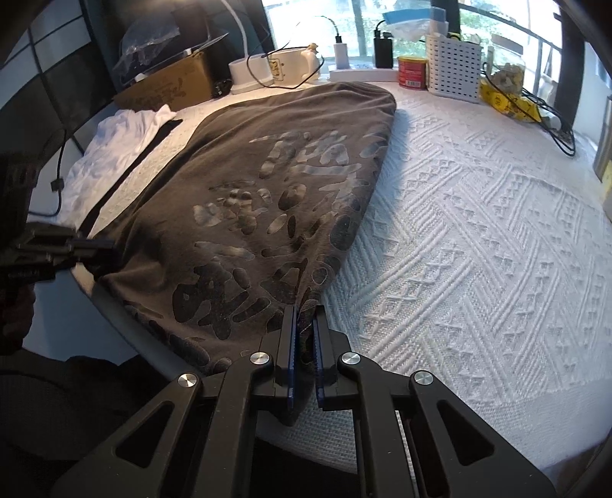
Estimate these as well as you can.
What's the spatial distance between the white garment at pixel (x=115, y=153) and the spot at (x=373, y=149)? 18.4 inches
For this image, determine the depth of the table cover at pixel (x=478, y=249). 5.2 inches
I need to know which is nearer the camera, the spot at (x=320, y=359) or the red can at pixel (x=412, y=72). The spot at (x=320, y=359)
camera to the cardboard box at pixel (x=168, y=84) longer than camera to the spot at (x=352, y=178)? Yep
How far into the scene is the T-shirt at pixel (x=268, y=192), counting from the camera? 7.2 inches
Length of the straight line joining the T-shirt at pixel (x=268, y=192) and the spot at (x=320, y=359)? 5.5 inches
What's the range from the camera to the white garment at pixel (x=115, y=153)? 12.9 inches
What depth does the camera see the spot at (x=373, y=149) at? 7.3 inches
